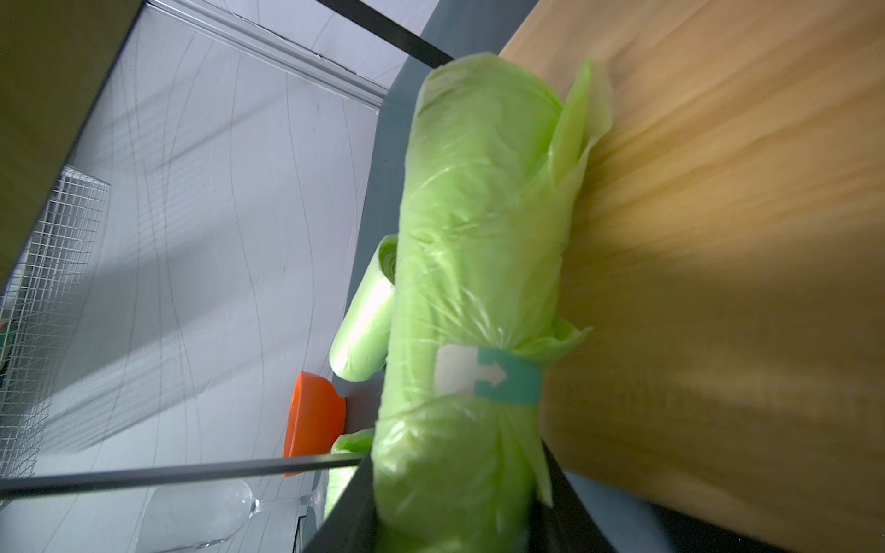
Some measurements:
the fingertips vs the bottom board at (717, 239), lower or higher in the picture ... Lower.
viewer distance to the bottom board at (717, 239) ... 7.4 centimeters.
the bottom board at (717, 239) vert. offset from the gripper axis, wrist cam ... Up 6.1 centimeters.
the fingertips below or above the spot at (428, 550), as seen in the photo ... Above.
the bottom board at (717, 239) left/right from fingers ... Right 5.9 centimeters.
